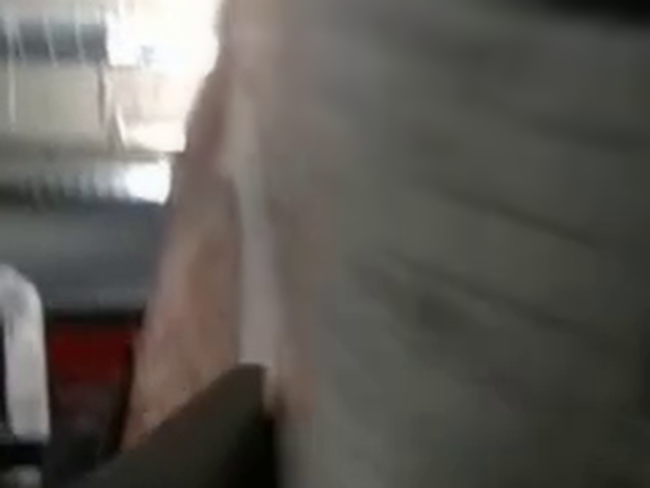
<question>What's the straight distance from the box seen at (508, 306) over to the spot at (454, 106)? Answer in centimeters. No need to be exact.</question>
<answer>2 cm</answer>
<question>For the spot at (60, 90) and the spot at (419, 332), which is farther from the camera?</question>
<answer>the spot at (60, 90)</answer>
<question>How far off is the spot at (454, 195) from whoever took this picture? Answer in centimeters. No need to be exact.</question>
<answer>8 cm</answer>
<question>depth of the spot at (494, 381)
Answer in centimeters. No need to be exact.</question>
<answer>8 cm</answer>
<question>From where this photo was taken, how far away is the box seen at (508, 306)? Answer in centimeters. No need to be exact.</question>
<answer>8 cm</answer>
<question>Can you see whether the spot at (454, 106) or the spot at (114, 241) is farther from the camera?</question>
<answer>the spot at (114, 241)</answer>
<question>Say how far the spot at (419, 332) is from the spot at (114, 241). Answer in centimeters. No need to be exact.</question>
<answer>489 cm</answer>
